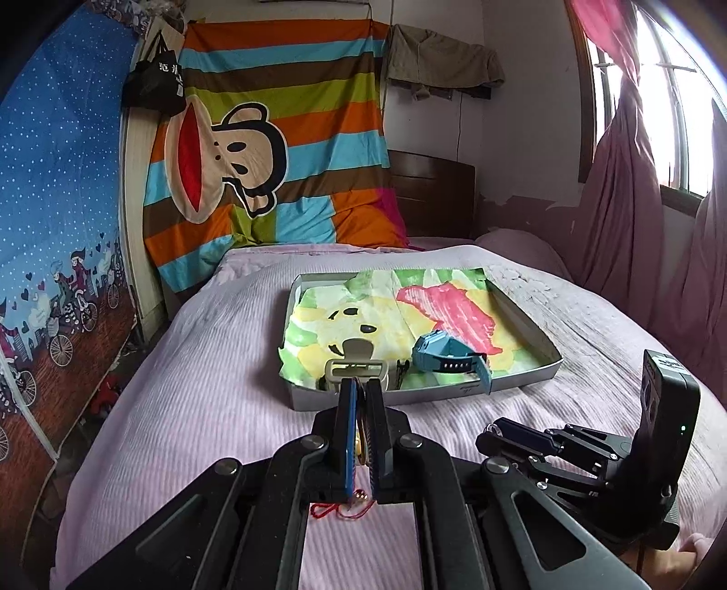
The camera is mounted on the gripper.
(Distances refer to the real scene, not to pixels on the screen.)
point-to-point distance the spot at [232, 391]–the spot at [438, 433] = 20.0 cm
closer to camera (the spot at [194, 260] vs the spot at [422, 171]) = the spot at [194, 260]
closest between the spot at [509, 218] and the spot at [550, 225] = the spot at [550, 225]
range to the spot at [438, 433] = 24.0 cm
